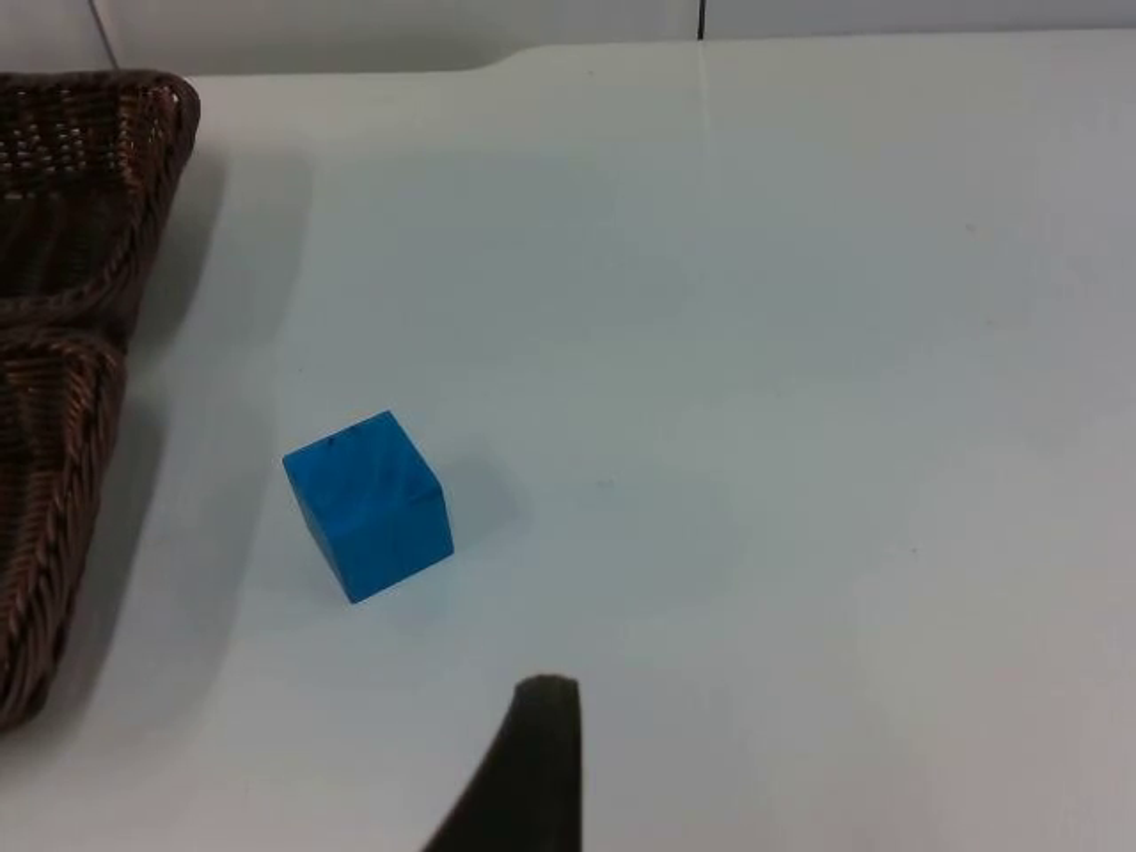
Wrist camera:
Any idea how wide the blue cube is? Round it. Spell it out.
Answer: two inches
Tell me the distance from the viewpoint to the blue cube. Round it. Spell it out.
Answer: seventeen inches
